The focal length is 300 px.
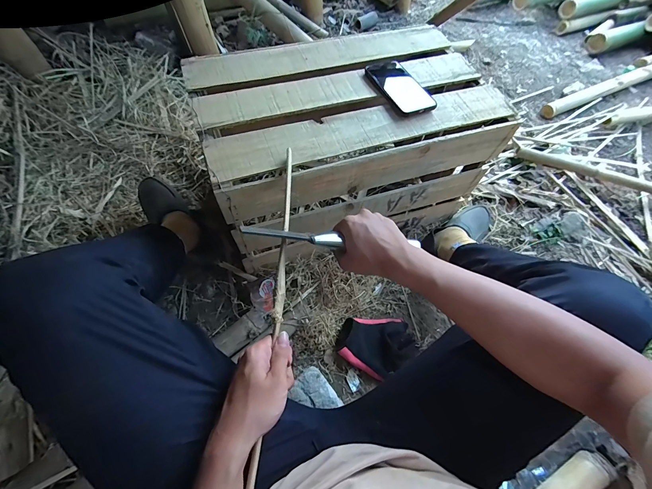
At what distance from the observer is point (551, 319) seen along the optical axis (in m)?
0.30

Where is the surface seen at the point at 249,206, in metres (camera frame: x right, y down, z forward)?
(-0.133, -0.067, 0.517)

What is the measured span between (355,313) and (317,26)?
1293 mm

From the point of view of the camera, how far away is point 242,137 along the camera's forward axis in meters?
0.51

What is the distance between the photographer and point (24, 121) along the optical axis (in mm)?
864

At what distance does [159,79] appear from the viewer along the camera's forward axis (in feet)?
3.36

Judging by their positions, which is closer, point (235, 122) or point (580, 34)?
point (235, 122)

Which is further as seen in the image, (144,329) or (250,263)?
(250,263)

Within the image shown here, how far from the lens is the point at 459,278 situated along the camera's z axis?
0.35 meters

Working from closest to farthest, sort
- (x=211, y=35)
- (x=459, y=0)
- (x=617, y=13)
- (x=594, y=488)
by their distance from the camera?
(x=594, y=488)
(x=211, y=35)
(x=459, y=0)
(x=617, y=13)

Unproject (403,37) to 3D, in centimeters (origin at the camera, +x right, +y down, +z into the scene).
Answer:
(18.0, -48.0, 69.1)

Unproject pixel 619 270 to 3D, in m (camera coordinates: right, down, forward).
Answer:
(0.818, 0.074, 0.830)

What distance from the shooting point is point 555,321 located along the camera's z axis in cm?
30.3

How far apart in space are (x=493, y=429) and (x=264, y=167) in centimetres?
48.2

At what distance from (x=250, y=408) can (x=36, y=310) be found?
0.23 metres

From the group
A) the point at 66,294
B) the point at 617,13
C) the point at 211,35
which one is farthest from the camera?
the point at 617,13

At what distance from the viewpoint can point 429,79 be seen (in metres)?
0.63

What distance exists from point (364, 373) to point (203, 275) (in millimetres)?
462

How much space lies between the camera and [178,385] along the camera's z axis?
32.8 centimetres

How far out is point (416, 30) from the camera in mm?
702

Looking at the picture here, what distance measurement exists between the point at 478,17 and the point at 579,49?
1.712 ft

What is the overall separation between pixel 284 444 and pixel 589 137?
1402 millimetres

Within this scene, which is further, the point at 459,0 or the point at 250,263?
the point at 459,0
